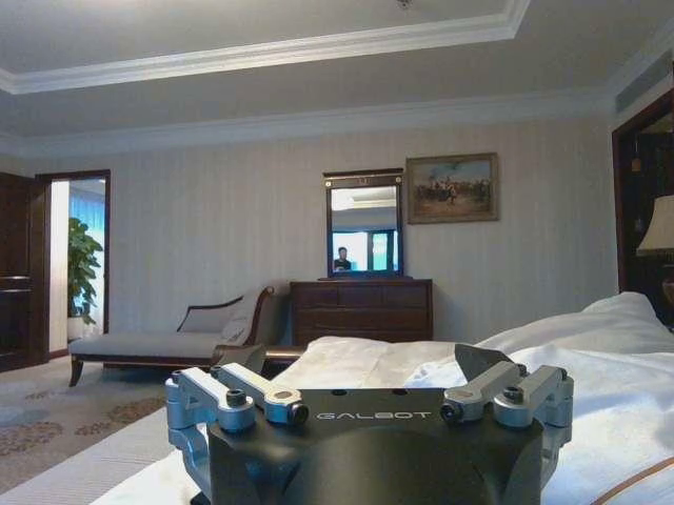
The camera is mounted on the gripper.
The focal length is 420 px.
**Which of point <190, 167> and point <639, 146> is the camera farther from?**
Point <190, 167>.

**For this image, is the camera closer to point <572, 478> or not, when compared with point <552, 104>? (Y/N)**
Y.

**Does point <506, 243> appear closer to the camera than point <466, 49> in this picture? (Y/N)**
N.

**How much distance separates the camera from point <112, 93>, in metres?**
3.39 m.

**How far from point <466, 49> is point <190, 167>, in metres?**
2.74 m.

